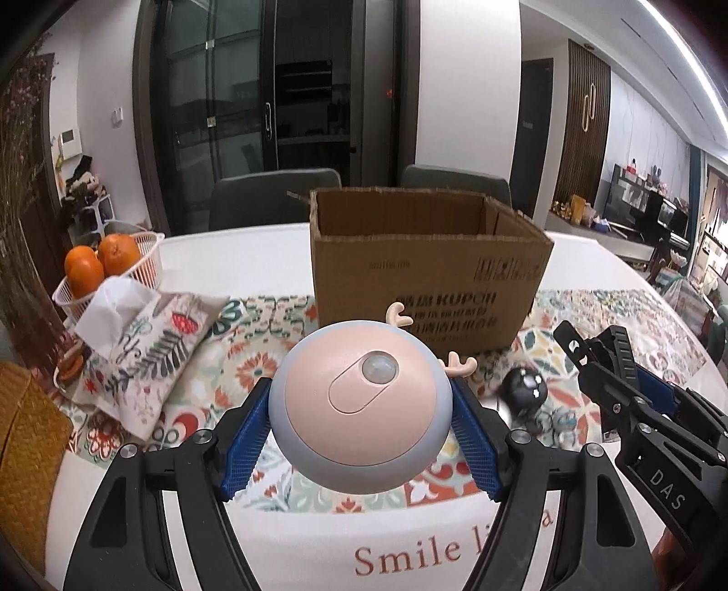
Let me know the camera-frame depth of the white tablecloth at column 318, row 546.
About 15.0 cm
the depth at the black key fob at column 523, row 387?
About 23.8 cm
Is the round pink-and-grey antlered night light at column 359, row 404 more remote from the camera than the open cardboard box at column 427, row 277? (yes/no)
No
